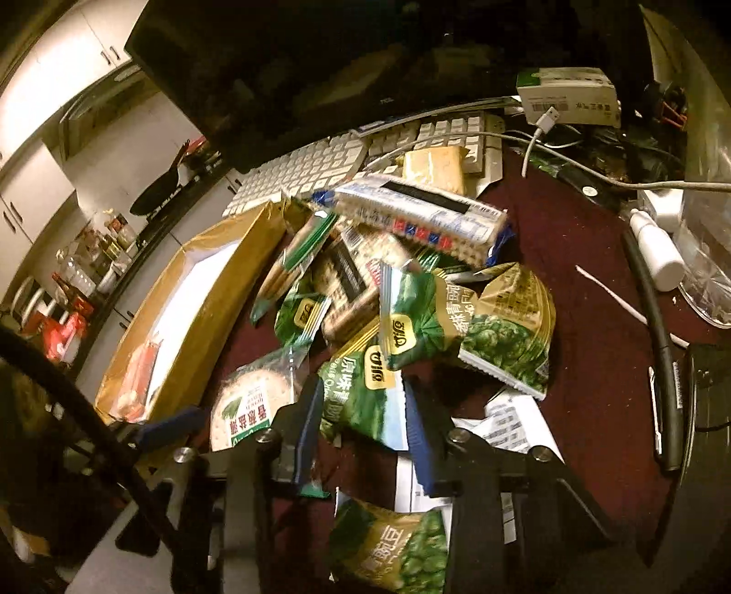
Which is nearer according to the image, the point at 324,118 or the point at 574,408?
the point at 574,408

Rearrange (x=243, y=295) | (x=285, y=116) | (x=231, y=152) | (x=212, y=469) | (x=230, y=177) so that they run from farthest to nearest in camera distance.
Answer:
(x=230, y=177) → (x=231, y=152) → (x=285, y=116) → (x=243, y=295) → (x=212, y=469)

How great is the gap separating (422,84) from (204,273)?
1.277 feet

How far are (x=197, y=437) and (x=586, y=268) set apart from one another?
0.291 meters

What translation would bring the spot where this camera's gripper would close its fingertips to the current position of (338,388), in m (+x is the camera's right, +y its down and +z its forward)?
(-0.012, 0.001, 0.002)

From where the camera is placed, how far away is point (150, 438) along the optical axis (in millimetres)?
132

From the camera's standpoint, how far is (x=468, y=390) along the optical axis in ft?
0.401

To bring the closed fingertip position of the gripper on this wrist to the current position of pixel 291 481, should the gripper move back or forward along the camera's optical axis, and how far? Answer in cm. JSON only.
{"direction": "back", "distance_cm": 6.4}

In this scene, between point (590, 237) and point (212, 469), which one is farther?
point (590, 237)

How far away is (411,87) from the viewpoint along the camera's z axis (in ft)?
0.834

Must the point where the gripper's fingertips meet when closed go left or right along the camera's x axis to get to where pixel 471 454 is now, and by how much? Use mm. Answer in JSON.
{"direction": "right", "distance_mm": 30}

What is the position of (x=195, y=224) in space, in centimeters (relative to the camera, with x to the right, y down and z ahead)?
(-69.5, -35.9, 99.6)

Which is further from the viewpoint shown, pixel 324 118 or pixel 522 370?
pixel 324 118

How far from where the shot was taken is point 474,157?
19.9cm

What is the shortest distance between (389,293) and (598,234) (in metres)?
0.143

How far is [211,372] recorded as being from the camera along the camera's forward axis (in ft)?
0.716

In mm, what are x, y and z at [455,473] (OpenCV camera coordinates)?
(26, 45, 65)

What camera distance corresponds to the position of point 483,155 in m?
0.213

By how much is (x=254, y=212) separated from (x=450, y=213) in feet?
0.871

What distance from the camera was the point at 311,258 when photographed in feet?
0.588

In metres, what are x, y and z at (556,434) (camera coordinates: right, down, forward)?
(0.082, 0.052, 0.089)

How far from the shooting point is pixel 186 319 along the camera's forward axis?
0.307m

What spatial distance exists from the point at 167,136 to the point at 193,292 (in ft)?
5.085

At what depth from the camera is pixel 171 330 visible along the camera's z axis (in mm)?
314

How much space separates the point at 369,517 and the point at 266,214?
302mm

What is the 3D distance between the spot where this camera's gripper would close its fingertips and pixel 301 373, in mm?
47

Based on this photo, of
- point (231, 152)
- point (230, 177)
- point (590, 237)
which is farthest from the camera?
point (230, 177)
